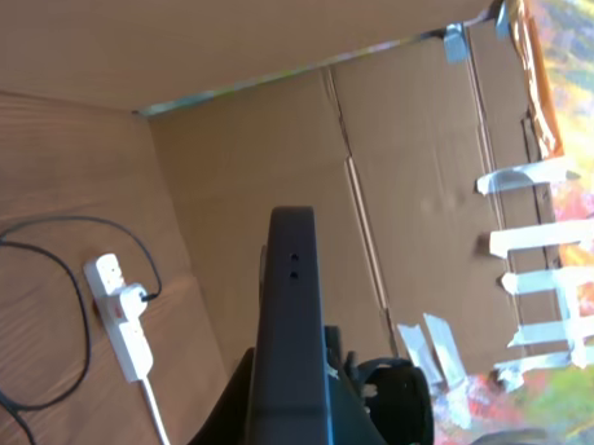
Between the surface at <277, 355> and the surface at <452, 264>, the one closer to the camera is the surface at <277, 355>.
Between the surface at <209, 20> and the surface at <454, 117>, the one closer to the camera is the surface at <209, 20>.
The surface at <205, 264> is at a depth of 1044 mm.
The vector from the surface at <452, 264> to the surface at <277, 355> has a length of 993 mm.
From the lens, the surface at <568, 396> is about 1036 mm away.
The depth of the surface at <529, 348> is 1019 mm.
Straight-line distance, the surface at <205, 264> to the surface at <454, 117>: 679 mm.
The distance from the surface at <209, 20> to the surface at <568, 396> is 1163 mm.
